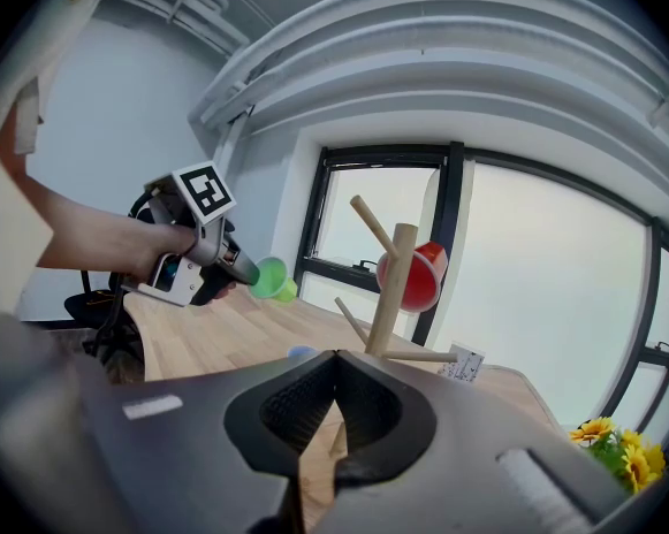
> How distant is the surface at (x=220, y=318) from the red cup at (x=418, y=274)?
a: 439 mm
b: 309 mm
c: 622 mm
d: 218 mm
c: 622 mm
> Estimate how far from the lens the surface at (x=364, y=238) is.
a: 2185 mm
b: 581 mm
c: 1127 mm
c: 1127 mm
> I'm wondering how far the surface at (x=364, y=238) is from the tree at (x=394, y=283).
a: 347 mm
b: 1009 mm
c: 591 mm
d: 1720 mm
b: 1009 mm
